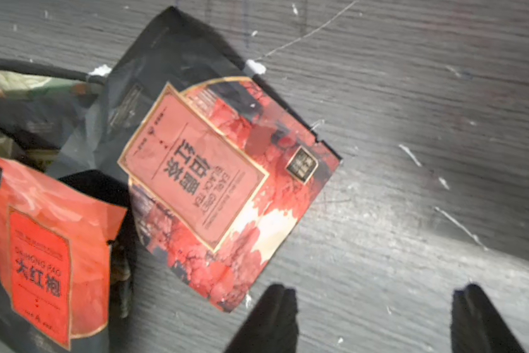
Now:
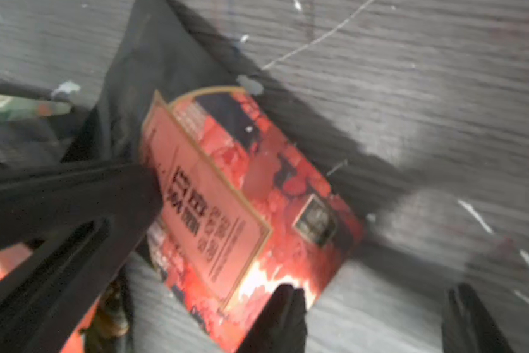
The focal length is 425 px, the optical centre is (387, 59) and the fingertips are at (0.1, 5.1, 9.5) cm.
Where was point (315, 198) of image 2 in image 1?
[302, 148]
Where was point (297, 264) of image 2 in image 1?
[284, 197]
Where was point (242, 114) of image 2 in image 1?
[248, 95]
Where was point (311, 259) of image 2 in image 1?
[296, 192]
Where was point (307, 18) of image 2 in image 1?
[301, 20]
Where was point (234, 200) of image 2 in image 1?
[236, 157]
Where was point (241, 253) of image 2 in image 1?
[238, 198]
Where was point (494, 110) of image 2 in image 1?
[423, 81]
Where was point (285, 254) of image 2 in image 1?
[276, 192]
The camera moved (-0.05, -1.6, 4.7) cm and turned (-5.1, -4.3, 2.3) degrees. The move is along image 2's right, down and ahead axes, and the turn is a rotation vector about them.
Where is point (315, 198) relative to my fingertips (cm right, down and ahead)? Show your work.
Match in image 1: (302, 148)
Lens distortion: small
Without the rotation = (302, 148) rotated by (5.1, 4.3, -2.3) degrees = (339, 111)
Shift in y = 111 - 198 = -87 px
Pixels from centre = 111 - 59 = 52 px
Depth = (focal length × move down - pixels from centre × move ahead) / shift = (425 × (-1.6) - 52 × 4.7) / (-87) = (-680 - 244.4) / (-87) = -924.4 / (-87) = 10.6 cm
Right of the camera ≈ -1.8 cm
Down from the camera ≈ 3.2 cm
From the fingertips = (right, down, depth) - fingertips = (-1.8, 3.2, 10.6) - (0.1, 5.1, 9.5) = (-1.9, -1.9, 1.1) cm
Would closing now pinch that exact spot? no
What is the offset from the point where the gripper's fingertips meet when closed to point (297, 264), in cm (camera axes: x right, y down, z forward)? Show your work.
Match in image 1: (284, 197)
Lens distortion: small
Without the rotation = (284, 197) rotated by (5.1, 4.3, -2.3) degrees = (324, 158)
Shift in y = 158 - 264 = -106 px
Pixels from centre = 158 - 59 = 99 px
Depth = (focal length × move down - pixels from centre × move ahead) / shift = (425 × (-1.6) - 99 × 4.7) / (-106) = (-680 - 465.3) / (-106) = -1145.3 / (-106) = 10.8 cm
Right of the camera ≈ -2.3 cm
Down from the camera ≈ 4.8 cm
From the fingertips = (right, down, depth) - fingertips = (-2.3, 4.8, 10.8) - (0.1, 5.1, 9.5) = (-2.4, -0.3, 1.3) cm
Would closing now pinch that exact spot? maybe
